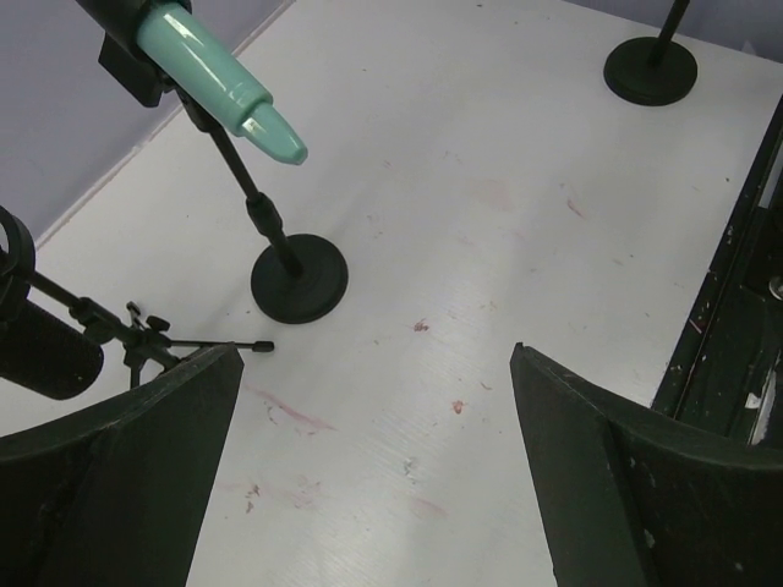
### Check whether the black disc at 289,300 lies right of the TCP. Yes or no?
No

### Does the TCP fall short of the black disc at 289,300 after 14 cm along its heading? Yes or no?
Yes

